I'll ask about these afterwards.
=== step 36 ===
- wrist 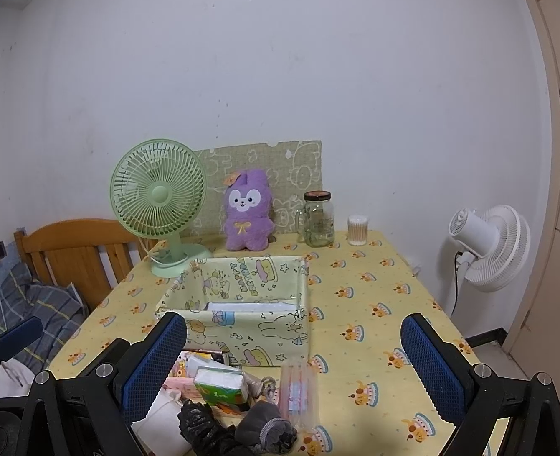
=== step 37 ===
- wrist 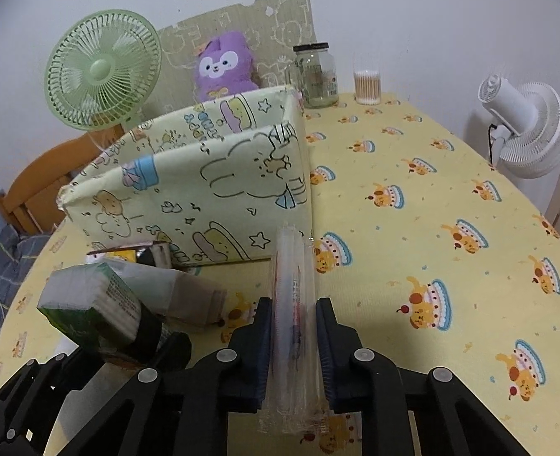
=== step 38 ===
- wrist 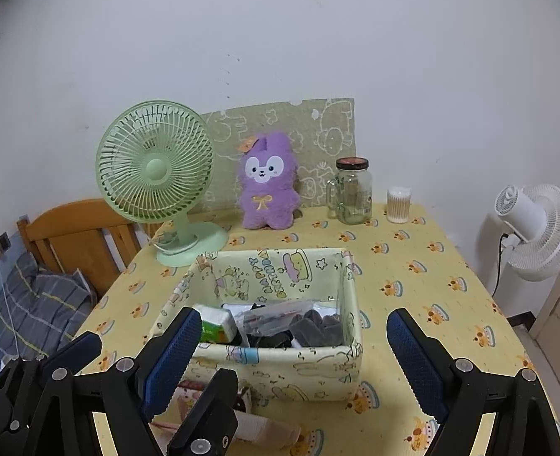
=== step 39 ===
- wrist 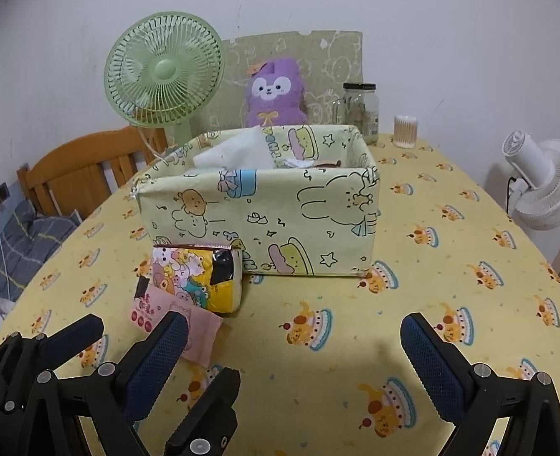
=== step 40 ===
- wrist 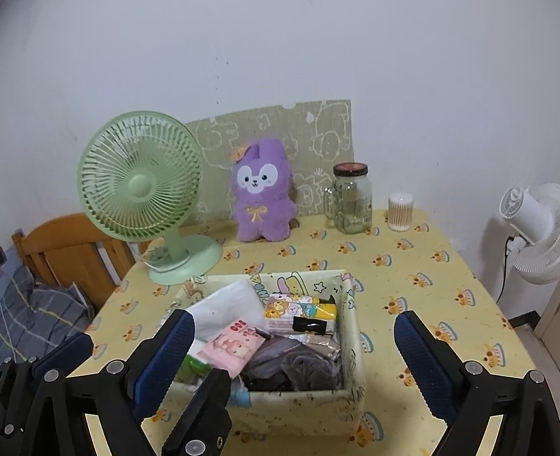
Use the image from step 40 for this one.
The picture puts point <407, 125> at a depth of 20.9 in.
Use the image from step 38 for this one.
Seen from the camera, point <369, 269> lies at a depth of 16.3 in.
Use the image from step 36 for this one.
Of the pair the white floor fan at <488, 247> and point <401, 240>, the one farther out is point <401, 240>.
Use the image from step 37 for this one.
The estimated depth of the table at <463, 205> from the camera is 7.7 in.
